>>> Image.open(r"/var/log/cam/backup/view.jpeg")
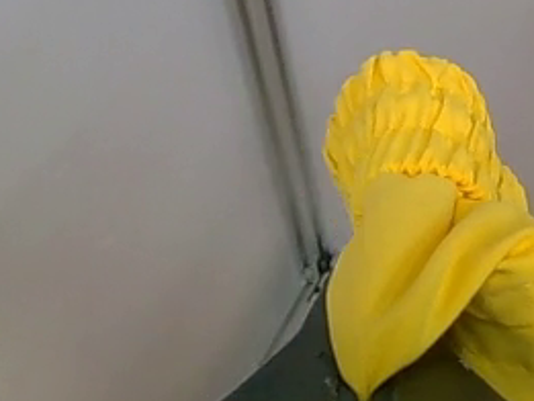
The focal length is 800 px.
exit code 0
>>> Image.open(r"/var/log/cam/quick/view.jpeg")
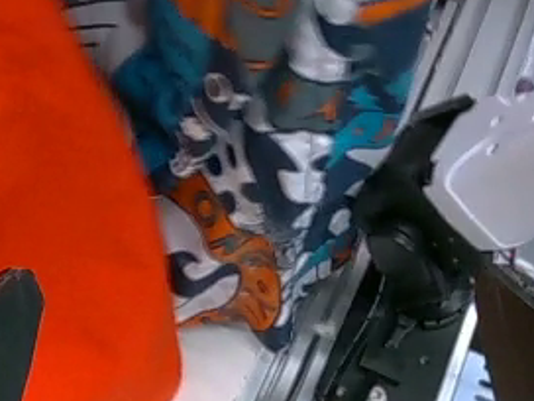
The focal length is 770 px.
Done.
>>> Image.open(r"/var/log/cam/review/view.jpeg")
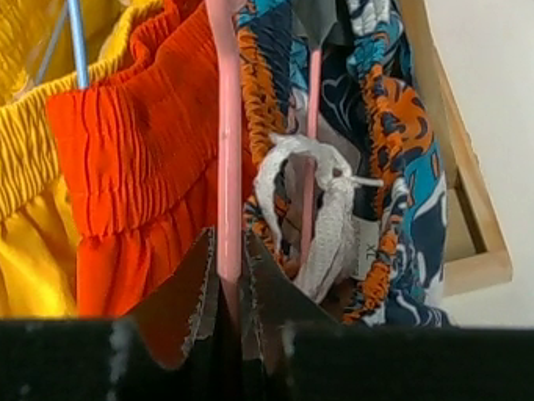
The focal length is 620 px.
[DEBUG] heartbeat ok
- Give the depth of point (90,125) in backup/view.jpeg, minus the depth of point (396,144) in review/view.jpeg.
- 13.1 inches
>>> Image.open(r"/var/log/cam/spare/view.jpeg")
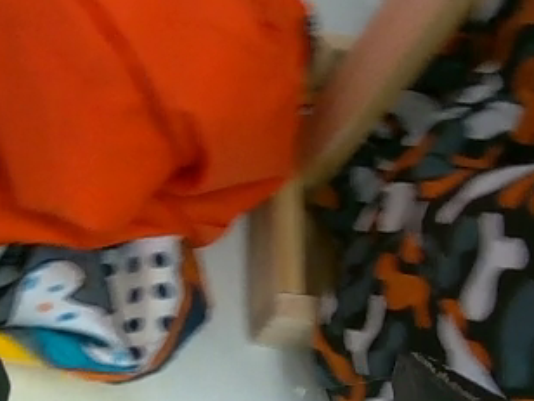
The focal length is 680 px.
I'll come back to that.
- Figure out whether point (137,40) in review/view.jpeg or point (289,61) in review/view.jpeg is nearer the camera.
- point (289,61) in review/view.jpeg
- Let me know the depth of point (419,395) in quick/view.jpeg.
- 18.4 inches
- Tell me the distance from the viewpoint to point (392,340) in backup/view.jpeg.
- 3.9 inches
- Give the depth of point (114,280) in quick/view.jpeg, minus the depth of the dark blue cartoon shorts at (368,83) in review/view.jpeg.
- 5.8 inches
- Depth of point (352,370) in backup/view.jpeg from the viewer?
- 3.7 inches
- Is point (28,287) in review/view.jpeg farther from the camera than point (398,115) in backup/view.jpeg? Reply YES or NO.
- YES
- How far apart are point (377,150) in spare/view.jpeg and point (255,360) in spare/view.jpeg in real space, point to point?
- 6.1 inches
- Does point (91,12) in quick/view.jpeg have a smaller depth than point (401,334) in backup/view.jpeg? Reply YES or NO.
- NO
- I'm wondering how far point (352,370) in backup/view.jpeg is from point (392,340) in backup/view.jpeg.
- 0.3 inches
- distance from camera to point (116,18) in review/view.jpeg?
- 15.4 inches
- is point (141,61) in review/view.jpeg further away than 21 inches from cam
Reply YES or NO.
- NO
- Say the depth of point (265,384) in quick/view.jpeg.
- 18.8 inches
